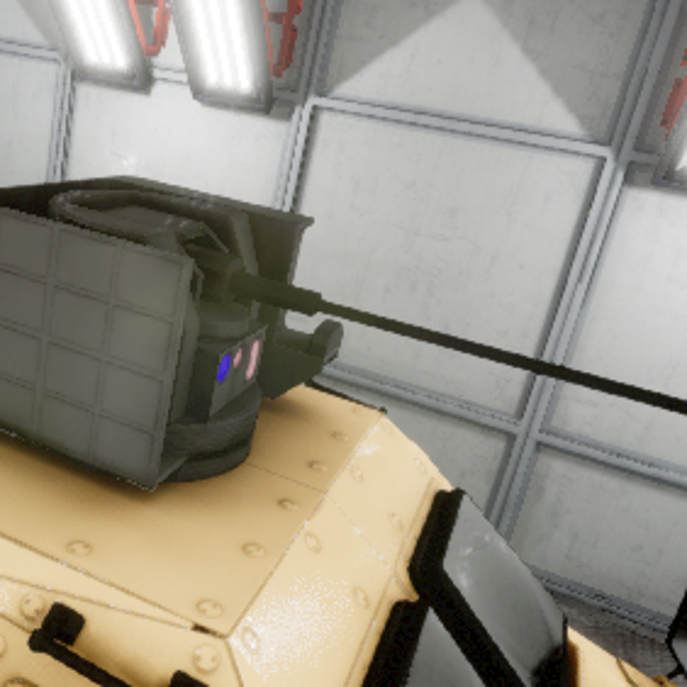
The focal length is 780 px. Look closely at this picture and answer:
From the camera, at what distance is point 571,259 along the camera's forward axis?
535 cm

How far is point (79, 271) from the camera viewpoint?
1.57 meters

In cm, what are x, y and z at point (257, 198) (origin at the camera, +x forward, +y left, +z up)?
(576, 67, 108)

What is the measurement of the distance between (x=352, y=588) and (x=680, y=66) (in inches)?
168

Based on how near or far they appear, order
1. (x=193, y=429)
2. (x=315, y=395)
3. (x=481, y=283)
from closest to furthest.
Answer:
1. (x=193, y=429)
2. (x=315, y=395)
3. (x=481, y=283)

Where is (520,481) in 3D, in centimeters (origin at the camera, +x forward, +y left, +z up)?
(574, -114, -93)

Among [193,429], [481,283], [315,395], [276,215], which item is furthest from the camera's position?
[481,283]

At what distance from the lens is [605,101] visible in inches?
200

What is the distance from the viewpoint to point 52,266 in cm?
158

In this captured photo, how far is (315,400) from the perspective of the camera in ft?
8.16

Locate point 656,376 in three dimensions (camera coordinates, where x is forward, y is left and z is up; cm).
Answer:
(541, -189, -19)

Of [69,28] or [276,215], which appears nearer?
[276,215]

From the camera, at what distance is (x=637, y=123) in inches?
198

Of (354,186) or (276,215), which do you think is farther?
(354,186)

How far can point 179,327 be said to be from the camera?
154 cm

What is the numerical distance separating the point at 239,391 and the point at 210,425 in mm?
196

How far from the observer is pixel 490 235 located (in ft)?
17.8

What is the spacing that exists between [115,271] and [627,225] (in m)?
4.31

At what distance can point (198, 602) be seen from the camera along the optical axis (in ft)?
4.67

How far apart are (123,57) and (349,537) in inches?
185

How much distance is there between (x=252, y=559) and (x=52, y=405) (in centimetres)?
55

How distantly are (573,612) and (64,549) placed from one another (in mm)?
4884

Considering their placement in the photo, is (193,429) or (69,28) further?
(69,28)
